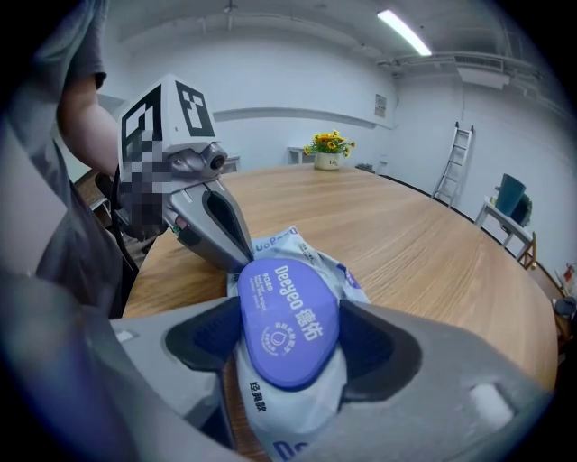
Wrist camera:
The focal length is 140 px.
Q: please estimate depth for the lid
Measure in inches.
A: 3.2 inches.
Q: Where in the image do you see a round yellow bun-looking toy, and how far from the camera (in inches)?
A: Not in frame.
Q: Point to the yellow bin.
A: Yellow bin not visible.
